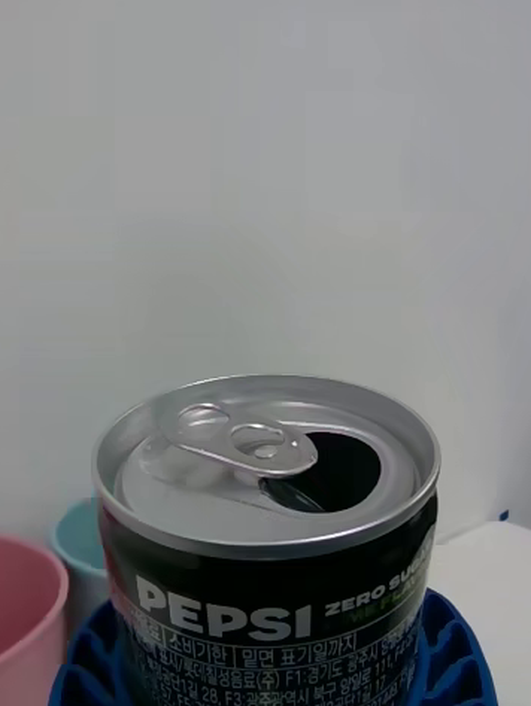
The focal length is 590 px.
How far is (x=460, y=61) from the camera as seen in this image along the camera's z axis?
26.55 inches

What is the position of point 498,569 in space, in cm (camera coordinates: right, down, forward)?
(32.9, 30.5, 79.2)

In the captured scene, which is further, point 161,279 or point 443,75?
point 443,75

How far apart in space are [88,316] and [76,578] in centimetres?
19.2

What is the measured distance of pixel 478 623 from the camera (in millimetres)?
664

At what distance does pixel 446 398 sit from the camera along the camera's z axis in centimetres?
78.5

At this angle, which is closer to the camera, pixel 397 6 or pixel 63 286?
pixel 63 286

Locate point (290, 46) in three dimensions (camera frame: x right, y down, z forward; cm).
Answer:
(2.2, -26.3, 52.6)

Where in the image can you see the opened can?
(272, 566)

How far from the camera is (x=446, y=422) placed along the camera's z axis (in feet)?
2.610

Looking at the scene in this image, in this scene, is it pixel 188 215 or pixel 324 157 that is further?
pixel 324 157

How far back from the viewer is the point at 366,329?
2.141ft

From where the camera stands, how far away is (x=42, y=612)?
13.84 inches

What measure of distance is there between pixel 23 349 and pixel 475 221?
574 millimetres

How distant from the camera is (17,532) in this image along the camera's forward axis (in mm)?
435

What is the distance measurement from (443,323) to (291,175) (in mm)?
309

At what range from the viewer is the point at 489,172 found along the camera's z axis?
754 millimetres

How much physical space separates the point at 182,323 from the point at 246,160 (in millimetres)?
151
